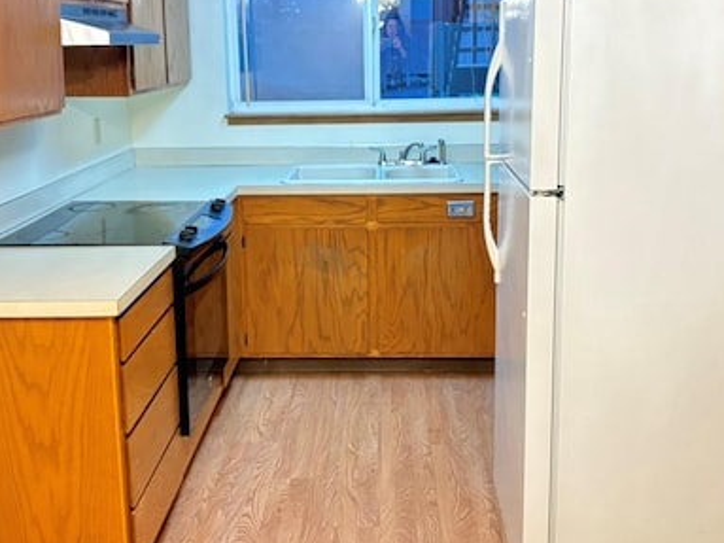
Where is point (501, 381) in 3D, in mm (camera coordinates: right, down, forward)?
(418, 325, 2618)

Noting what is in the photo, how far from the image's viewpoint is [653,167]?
1.93 metres

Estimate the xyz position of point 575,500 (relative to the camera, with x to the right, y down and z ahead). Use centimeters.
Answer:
(52, 55, 215)

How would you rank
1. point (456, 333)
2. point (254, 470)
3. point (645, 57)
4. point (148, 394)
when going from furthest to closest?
1. point (456, 333)
2. point (254, 470)
3. point (148, 394)
4. point (645, 57)

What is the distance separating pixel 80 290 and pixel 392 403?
1800 mm

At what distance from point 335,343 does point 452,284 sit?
582 millimetres

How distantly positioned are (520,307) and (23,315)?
4.01 feet

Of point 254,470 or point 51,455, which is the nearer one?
point 51,455

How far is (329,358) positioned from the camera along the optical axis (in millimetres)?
3933

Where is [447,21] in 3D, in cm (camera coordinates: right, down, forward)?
(42, -124, 419)

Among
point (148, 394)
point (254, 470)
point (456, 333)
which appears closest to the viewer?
point (148, 394)

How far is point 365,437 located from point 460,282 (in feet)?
2.70

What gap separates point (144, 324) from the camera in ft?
7.68

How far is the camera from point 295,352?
12.7ft

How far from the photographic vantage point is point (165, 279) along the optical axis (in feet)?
8.39

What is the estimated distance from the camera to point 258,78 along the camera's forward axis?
169 inches

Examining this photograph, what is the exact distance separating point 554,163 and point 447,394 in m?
1.93

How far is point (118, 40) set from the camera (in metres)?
2.67

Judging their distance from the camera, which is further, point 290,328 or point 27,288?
point 290,328

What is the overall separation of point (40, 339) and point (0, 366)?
4.6 inches

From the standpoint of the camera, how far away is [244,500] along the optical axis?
2.92m

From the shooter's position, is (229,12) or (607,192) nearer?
(607,192)

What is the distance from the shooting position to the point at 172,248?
2588 mm
